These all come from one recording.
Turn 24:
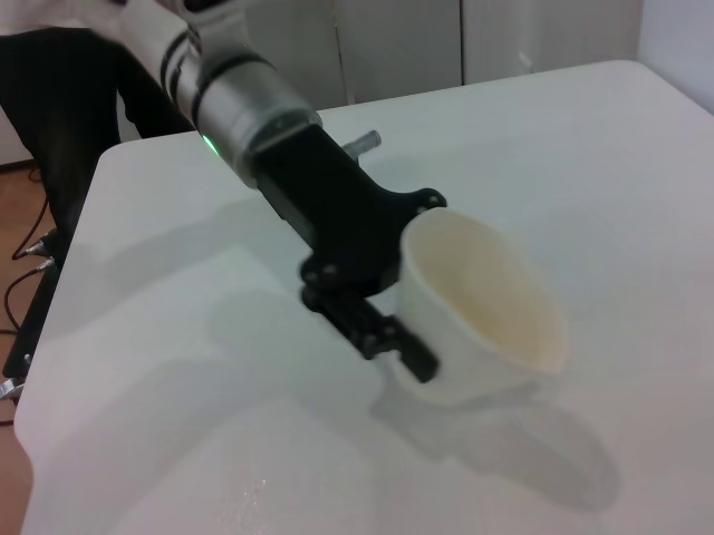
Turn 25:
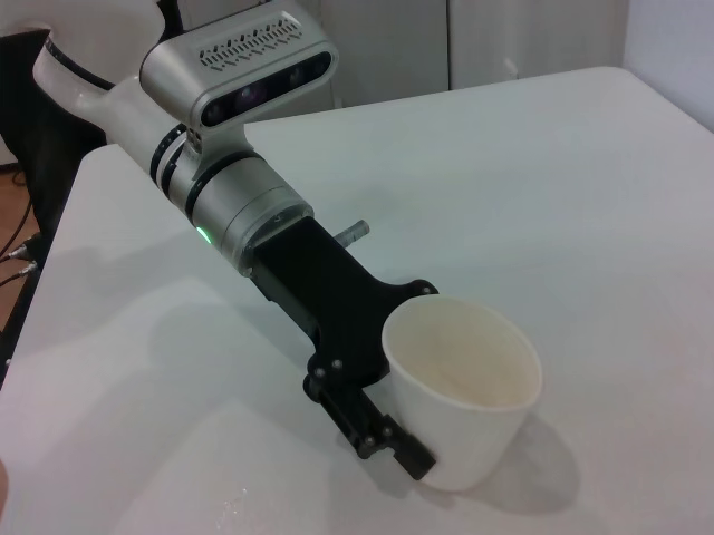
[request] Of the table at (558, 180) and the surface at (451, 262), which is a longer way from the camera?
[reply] The table at (558, 180).
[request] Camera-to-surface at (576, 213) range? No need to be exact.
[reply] 0.57 m.
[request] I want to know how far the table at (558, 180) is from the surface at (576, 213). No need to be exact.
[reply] 0.06 m.
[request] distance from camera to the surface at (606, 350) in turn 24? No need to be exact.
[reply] 0.44 m.
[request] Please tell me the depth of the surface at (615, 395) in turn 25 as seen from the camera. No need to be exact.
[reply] 0.41 m.
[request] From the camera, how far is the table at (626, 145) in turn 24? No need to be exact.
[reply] 0.65 m.
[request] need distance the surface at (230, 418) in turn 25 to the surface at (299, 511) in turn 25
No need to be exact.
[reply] 0.08 m.
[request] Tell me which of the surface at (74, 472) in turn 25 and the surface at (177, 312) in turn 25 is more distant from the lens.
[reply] The surface at (177, 312) in turn 25.
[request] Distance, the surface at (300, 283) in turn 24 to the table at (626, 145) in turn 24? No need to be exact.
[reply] 0.35 m.
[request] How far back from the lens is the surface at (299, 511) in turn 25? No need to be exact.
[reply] 0.36 m.
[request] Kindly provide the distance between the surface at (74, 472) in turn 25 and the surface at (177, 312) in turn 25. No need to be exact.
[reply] 0.14 m.
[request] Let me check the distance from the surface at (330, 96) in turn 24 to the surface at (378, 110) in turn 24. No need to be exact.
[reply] 1.08 m.
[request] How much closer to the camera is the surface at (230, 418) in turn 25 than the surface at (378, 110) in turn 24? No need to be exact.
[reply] 0.33 m.
